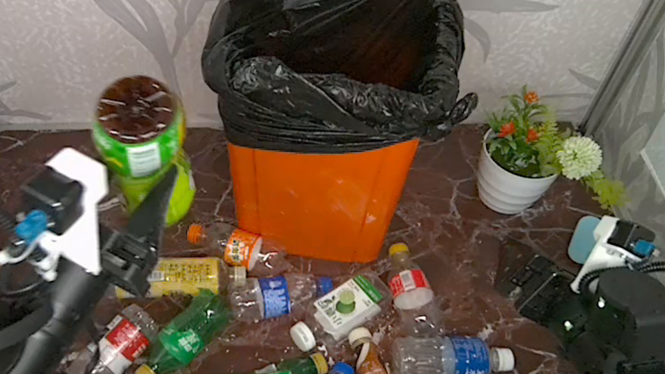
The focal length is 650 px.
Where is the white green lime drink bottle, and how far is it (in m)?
(356, 299), 0.956 m
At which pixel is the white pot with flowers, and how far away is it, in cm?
(525, 148), 100.5 cm
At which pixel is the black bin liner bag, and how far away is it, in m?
(303, 50), 1.027 m
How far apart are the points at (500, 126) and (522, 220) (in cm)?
18.0
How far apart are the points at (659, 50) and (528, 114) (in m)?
0.27
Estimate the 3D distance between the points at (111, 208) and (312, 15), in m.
0.57
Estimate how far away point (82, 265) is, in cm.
45.5
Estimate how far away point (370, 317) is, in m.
0.96
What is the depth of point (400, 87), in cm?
73.5
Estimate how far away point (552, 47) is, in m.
1.15
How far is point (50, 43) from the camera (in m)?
1.13
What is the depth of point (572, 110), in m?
1.25
